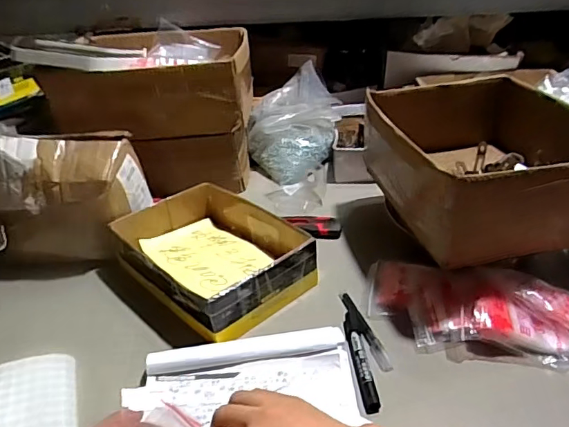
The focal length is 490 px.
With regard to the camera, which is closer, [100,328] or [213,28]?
[100,328]

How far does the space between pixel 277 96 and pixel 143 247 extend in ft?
1.351

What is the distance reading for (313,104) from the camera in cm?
91.5

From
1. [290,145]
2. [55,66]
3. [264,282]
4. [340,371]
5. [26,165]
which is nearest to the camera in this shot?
[340,371]

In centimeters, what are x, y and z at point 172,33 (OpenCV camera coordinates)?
(-21.3, -34.4, 95.9)

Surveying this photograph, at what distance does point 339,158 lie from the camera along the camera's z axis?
2.862 ft

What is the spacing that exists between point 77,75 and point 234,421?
60.1 cm

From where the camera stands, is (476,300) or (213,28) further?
(213,28)

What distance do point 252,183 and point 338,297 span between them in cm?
35.9

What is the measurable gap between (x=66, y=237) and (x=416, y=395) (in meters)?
0.505

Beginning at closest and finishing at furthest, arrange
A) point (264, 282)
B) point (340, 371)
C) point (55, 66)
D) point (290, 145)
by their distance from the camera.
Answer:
point (340, 371) < point (264, 282) < point (55, 66) < point (290, 145)

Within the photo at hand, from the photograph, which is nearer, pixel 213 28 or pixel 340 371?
pixel 340 371

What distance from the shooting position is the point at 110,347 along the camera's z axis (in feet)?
1.940

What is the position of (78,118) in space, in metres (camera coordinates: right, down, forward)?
(-0.324, -0.149, 0.799)

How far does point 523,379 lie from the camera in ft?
1.645

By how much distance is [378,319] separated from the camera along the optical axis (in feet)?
1.937

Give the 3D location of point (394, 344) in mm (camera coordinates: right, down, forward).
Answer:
(126, 150, 552)

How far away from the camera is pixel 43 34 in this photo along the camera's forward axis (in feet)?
3.193

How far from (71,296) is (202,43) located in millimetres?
522

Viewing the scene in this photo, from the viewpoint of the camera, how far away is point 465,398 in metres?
0.488

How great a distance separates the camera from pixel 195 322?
0.582m

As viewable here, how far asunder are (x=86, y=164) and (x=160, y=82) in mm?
177

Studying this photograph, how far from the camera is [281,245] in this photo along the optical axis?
2.272 feet
